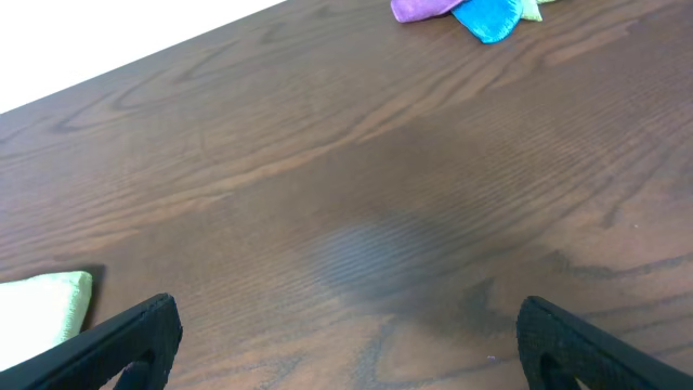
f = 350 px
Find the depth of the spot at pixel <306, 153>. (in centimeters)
38.4 centimetres.
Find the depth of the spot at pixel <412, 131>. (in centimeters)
37.2 centimetres.
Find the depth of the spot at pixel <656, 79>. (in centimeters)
34.5 centimetres.
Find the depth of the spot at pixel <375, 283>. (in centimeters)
28.9 centimetres.
